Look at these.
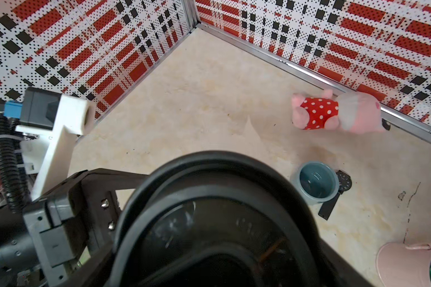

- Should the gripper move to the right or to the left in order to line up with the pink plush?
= right
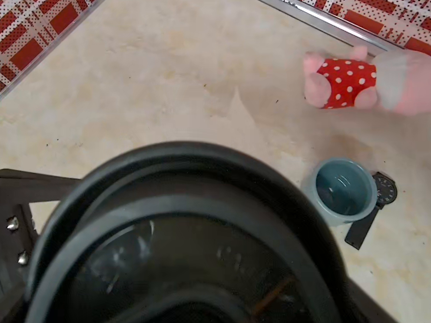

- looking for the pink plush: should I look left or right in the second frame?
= right
